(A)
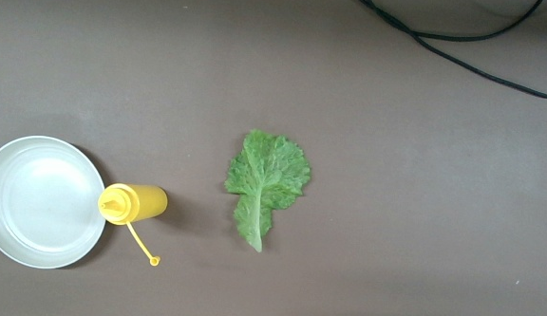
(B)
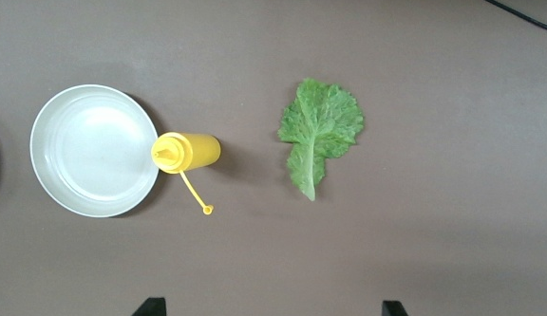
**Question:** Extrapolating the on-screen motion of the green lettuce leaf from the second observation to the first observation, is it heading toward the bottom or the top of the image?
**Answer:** the bottom

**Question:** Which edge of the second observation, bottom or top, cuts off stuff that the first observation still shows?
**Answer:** top

